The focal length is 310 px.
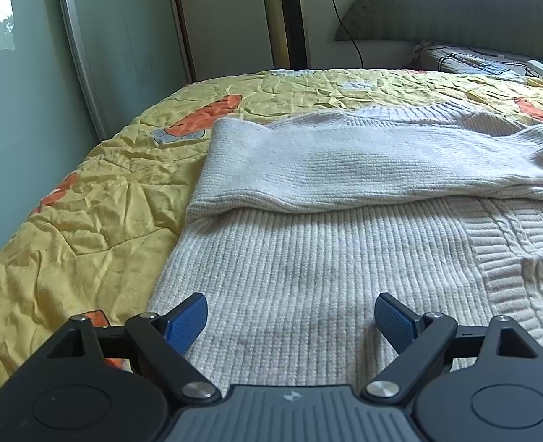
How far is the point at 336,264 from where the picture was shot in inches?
7.49

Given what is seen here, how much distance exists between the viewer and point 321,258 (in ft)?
0.645

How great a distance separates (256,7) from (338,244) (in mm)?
1459

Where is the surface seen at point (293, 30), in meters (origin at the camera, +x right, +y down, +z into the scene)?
(0.062, -0.627, 0.900)

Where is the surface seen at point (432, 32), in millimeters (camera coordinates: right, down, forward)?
(748, -897, 1147)

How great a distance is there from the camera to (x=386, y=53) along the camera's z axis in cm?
124.9

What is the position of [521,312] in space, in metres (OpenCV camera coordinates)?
(0.147, 0.055, 0.136)

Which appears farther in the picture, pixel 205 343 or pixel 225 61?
pixel 225 61

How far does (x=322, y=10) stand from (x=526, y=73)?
0.903m

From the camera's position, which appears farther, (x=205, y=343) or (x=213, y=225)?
(x=213, y=225)

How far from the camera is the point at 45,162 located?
660 mm

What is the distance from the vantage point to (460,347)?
3.26 inches

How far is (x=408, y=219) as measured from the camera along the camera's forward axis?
0.215 metres

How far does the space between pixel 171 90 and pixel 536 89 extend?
54.77 inches

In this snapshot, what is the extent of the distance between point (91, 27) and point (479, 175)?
3.474 feet

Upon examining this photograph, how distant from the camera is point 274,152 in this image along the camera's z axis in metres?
0.298

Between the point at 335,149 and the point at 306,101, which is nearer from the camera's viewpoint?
the point at 335,149

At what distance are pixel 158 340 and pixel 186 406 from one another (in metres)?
0.030

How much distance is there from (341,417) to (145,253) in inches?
8.38

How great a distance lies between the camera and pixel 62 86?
2.253 feet

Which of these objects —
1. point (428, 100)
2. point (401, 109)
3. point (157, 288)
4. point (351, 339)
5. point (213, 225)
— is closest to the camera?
point (351, 339)

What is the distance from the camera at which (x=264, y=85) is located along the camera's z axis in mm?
610

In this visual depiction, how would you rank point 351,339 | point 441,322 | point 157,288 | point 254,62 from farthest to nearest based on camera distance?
1. point 254,62
2. point 157,288
3. point 351,339
4. point 441,322
